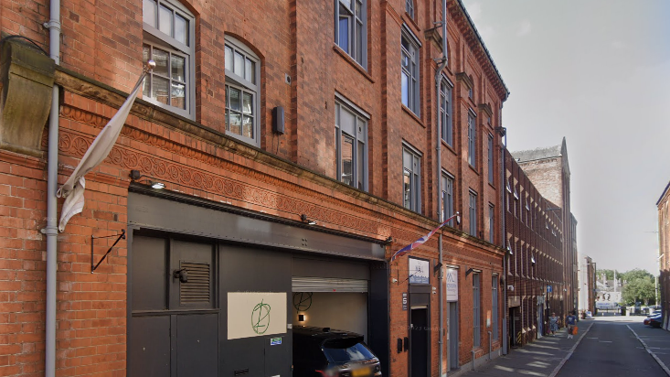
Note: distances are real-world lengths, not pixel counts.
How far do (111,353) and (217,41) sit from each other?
439 centimetres

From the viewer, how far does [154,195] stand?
24.0 ft

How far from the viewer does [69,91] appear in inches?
239

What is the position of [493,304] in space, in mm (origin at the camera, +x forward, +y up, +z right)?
(25831, -4862, 6659)

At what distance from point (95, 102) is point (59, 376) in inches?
105

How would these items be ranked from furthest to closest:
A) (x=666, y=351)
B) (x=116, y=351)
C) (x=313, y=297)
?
(x=666, y=351) → (x=313, y=297) → (x=116, y=351)

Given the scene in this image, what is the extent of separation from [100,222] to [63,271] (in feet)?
2.13

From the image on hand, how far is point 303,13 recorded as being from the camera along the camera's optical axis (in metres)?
10.9

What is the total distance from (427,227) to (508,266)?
45.3 ft

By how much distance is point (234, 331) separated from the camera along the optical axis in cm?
896

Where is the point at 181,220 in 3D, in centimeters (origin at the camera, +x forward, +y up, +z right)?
(773, -40, -190)

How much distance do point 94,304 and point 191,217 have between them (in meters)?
1.91

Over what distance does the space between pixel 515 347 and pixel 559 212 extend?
33.5 metres

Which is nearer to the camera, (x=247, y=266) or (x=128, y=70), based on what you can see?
(x=128, y=70)

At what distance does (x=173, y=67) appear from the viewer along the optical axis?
810cm

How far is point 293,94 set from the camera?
10.6 metres

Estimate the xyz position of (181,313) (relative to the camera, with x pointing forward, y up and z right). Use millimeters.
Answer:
(7973, -1589, -1955)

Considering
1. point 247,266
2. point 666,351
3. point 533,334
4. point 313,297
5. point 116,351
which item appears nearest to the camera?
point 116,351

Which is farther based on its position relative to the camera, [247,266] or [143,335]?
[247,266]

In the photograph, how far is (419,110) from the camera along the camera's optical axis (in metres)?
18.2

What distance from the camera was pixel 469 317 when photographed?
21420mm

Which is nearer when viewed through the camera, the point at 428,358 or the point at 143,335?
the point at 143,335

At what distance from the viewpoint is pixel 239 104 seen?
369 inches
